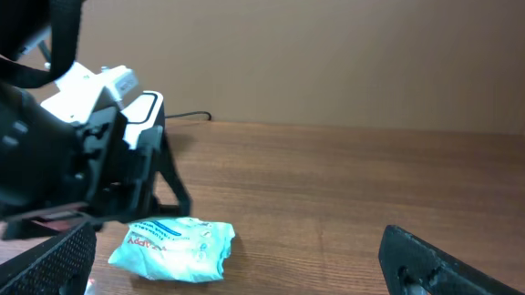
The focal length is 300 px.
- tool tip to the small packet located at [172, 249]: 8.6 in
